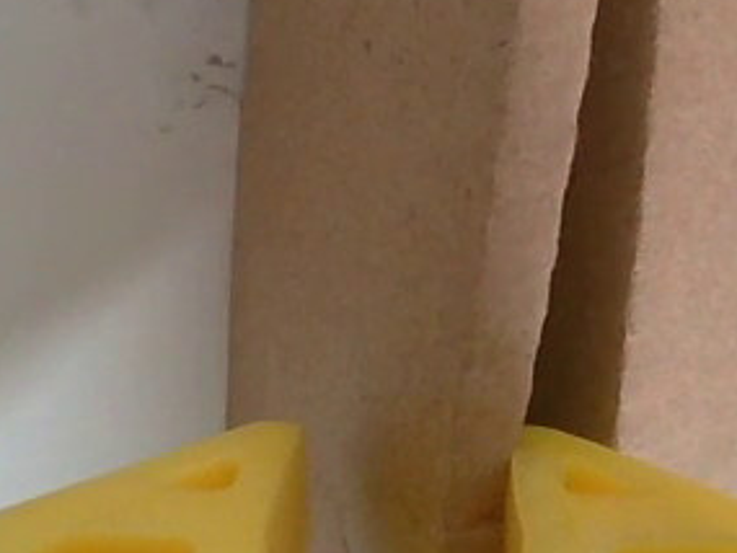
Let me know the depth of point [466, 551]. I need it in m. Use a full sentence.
The distance between the lens and point [466, 551] is 0.091 metres.

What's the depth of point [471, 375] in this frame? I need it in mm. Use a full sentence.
The estimated depth of point [471, 375] from the camera is 87 millimetres.

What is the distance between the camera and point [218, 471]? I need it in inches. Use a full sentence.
The z-distance from the camera to point [218, 471] is 3.3 inches.

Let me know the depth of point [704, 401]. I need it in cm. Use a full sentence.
The camera is separated from point [704, 401] by 11.9 centimetres.

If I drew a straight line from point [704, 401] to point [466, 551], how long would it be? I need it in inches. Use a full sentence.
The direct distance between point [704, 401] and point [466, 551] works out to 1.7 inches.

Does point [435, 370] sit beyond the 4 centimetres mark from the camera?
Yes

